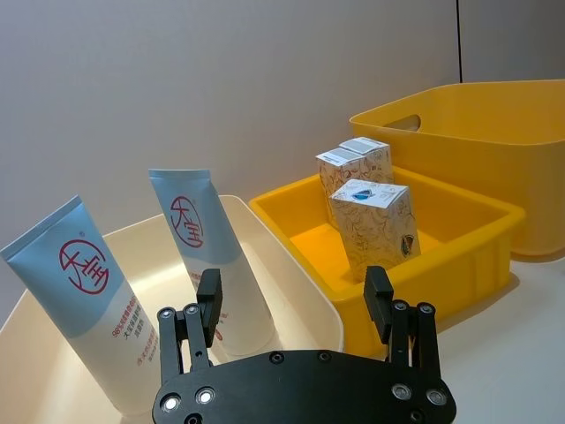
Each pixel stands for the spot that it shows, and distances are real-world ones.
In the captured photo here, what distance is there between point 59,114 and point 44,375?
0.272 m

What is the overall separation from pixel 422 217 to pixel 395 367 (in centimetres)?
30.2

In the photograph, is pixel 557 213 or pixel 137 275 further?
pixel 137 275

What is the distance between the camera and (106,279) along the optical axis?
23.3cm

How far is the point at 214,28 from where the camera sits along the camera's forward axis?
0.416 m

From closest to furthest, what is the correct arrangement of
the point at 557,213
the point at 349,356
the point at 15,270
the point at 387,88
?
the point at 349,356
the point at 15,270
the point at 557,213
the point at 387,88

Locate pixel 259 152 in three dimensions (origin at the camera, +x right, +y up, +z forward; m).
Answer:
(-0.030, 0.085, 0.484)

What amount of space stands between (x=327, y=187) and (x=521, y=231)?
0.678 ft

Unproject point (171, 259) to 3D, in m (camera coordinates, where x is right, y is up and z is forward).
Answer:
(-0.150, -0.062, 0.474)

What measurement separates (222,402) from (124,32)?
0.412 meters

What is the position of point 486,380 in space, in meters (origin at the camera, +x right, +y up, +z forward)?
(0.140, -0.114, 0.234)

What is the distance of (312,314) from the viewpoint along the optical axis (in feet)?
0.882

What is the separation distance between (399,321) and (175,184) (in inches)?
6.39

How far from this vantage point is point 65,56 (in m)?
0.374

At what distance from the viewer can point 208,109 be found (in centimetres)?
44.2

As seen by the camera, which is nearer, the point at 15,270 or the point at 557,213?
the point at 15,270

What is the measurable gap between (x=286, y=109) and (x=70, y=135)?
0.881 ft

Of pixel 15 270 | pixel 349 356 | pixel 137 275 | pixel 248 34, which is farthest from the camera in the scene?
pixel 137 275

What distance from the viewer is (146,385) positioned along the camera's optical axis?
24.0 centimetres

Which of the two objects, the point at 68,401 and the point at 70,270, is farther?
the point at 68,401

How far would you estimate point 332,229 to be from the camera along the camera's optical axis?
1.513 ft

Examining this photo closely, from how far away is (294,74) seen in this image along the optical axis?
467 mm

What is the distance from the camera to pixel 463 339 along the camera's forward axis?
0.876 feet
